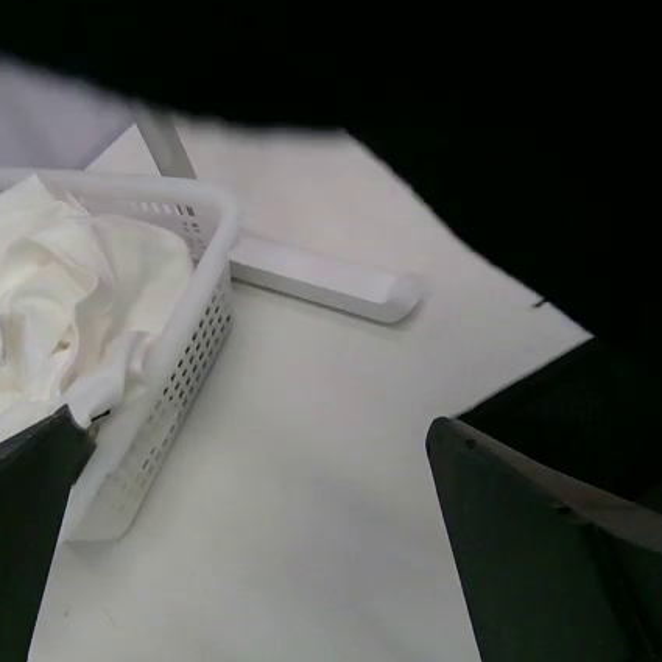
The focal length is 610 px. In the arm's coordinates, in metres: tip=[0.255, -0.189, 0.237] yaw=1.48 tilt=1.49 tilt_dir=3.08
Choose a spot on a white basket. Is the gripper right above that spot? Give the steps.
White basket: at (193, 211)
Where the gripper would land: (394, 626)
Offset right in the image ≈ -0.093 m
Offset up in the image ≈ 0.253 m
Image right, in the arm's axes = (cos(yaw), sin(yaw)) = (cos(1.48), sin(1.48)) = (0.091, 0.996)
Image up, in the arm's axes = (-sin(yaw), cos(yaw)) = (-0.996, 0.091)
Move = offset right × image right + offset up × image up = -0.093 × (0.091, 0.996) + 0.253 × (-0.996, 0.091) = (-0.260, -0.070) m
Target = tip + move = (0.255, -0.189) + (-0.260, -0.070) = (-0.005, -0.259) m
Distance to move = √((-0.260)² + (-0.070)²) = 0.269 m
Lined up (within 0.02 m)? 0.269 ≥ 0.02, so no
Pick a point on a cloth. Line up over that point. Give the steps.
Cloth: at (21, 306)
Where the gripper would land: (394, 626)
Offset right in the image ≈ -0.176 m
Offset up in the image ≈ 0.155 m
Image right, in the arm's axes = (cos(yaw), sin(yaw)) = (cos(1.48), sin(1.48)) = (0.091, 0.996)
Image up, in the arm's axes = (-sin(yaw), cos(yaw)) = (-0.996, 0.091)
Move = offset right × image right + offset up × image up = -0.176 × (0.091, 0.996) + 0.155 × (-0.996, 0.091) = (-0.170, -0.161) m
Target = tip + move = (0.255, -0.189) + (-0.170, -0.161) = (0.085, -0.350) m
Distance to move = √((-0.170)² + (-0.161)²) = 0.234 m
Lined up before moving (within 0.02 m)? 0.234 ≥ 0.02, so no
